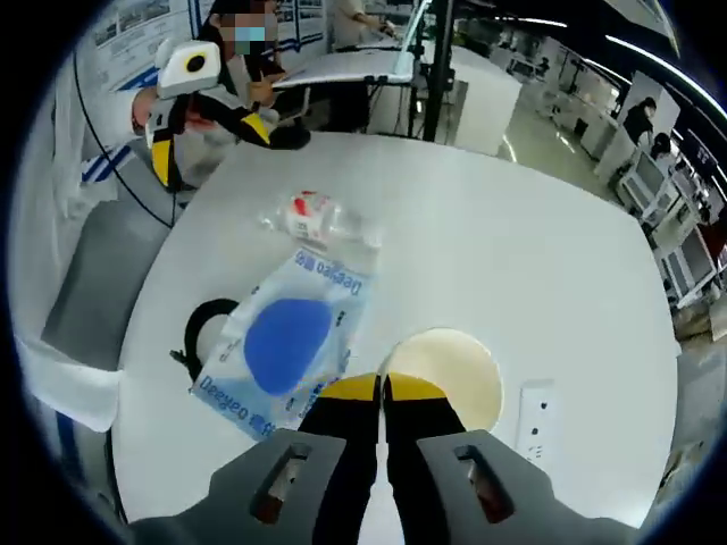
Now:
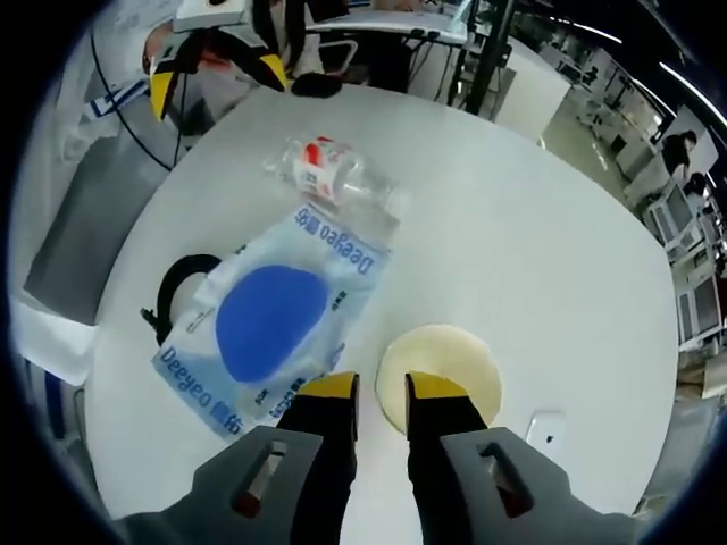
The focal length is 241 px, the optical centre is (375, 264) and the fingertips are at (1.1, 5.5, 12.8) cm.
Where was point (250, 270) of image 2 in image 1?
[265, 305]
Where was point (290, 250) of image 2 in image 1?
[294, 285]
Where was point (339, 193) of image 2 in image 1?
[326, 235]
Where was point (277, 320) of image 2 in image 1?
[294, 341]
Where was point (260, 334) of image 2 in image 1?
[282, 353]
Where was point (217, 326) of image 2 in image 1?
[245, 353]
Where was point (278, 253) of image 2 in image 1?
[286, 289]
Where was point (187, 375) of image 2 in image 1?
[225, 396]
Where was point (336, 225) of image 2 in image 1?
[328, 260]
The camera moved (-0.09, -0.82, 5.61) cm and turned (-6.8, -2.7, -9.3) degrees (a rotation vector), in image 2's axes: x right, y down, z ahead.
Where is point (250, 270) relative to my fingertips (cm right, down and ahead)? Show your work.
Same point in image 1: (265, 305)
Lens distortion: small
With the camera's turn undone = (265, 305) rotated by (6.8, 2.7, 9.3) degrees = (277, 259)
Parallax in x = 277 - 250 = 27 px
Pixels from centre = 277 - 375 = -98 px
Depth = (focal length × move right - pixels from centre × move ahead) / parallax = (241 × (-0.09) - (-98) × 5.61) / 27 = (-21.69 - (-549.78)) / 27 = 528.09 / 27 = 19.6 cm
Right of the camera ≈ -11.3 cm
Down from the camera ≈ 0.5 cm
From the fingertips = (right, down, depth) - fingertips = (-11.3, 0.5, 19.6) - (1.1, 5.5, 12.8) = (-12.4, -5.0, 6.8) cm
Would the fingertips close on that exact spot? no
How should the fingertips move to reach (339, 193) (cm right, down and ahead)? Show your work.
Same point in image 1: (326, 235)
Lens distortion: small
With the camera's turn undone = (326, 235) rotated by (6.8, 2.7, 9.3) degrees = (344, 199)
Parallax in y = 199 - 193 = 6 px, too small to triangulate
Estimated depth ≈ 21.3 cm
Right of the camera ≈ -3.4 cm
Down from the camera ≈ -6.6 cm
From the fingertips = (right, down, depth) - fingertips = (-3.4, -6.6, 21.3) - (1.1, 5.5, 12.8) = (-4.5, -12.1, 8.5) cm
Would the fingertips close on that exact spot? no
